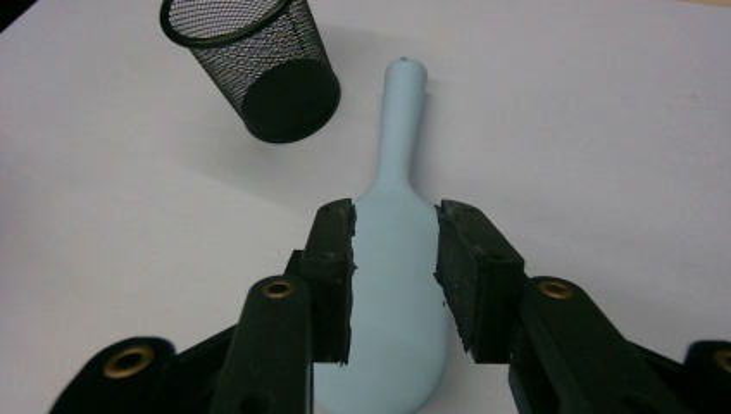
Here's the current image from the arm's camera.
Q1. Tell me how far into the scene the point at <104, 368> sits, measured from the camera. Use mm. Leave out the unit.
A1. 57

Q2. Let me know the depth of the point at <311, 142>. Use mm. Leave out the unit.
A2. 281

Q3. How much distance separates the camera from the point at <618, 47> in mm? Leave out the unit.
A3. 261

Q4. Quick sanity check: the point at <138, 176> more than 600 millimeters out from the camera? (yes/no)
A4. no

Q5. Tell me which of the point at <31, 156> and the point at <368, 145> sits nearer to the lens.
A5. point at <368, 145>

